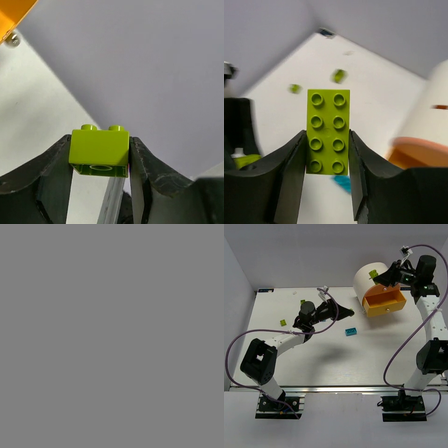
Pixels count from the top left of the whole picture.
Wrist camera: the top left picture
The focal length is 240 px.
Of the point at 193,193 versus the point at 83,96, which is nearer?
the point at 193,193

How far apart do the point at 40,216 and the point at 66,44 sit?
0.645 metres

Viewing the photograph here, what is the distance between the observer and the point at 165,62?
65.5cm

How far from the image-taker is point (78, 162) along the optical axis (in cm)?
13.1

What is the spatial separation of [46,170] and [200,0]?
61.0 cm

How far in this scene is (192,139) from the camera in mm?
751

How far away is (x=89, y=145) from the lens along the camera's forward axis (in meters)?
0.136

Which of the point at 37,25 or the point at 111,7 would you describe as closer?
the point at 111,7

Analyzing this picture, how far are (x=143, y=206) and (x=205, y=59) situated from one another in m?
0.625

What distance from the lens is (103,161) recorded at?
5.21 inches

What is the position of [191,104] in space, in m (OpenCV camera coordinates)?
(0.232, -0.020, 0.699)

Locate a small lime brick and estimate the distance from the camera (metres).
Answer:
(100, 151), 0.134 metres

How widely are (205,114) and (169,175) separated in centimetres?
67.0

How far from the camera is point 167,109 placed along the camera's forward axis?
0.719 meters

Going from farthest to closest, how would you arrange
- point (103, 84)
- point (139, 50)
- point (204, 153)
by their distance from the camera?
point (204, 153)
point (103, 84)
point (139, 50)

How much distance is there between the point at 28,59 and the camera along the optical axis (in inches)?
23.57

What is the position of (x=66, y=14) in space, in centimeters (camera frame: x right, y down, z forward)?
(-12.1, -25.9, 63.7)

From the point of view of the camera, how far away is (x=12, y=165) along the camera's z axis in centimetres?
41.4
